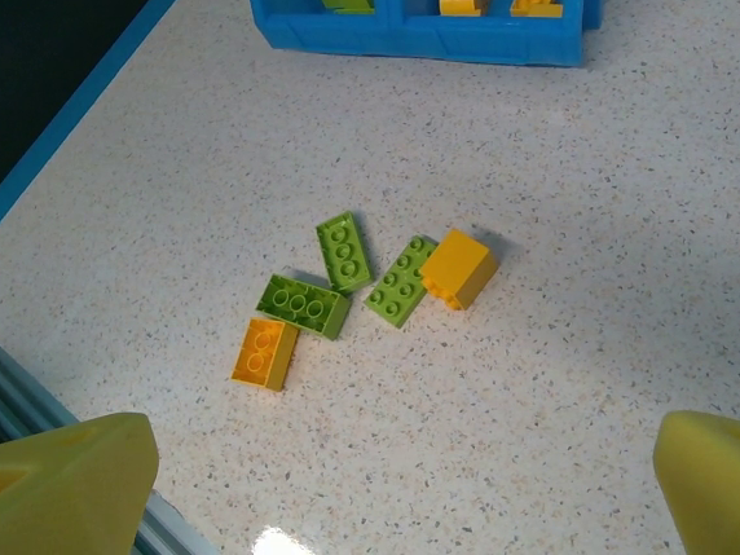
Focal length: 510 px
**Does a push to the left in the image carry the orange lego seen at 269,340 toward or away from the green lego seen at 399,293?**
away from

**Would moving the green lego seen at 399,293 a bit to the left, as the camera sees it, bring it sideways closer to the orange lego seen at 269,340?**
yes

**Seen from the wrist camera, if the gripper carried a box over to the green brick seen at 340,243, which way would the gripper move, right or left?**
left

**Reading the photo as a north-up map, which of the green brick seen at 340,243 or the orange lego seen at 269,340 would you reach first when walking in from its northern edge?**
the green brick

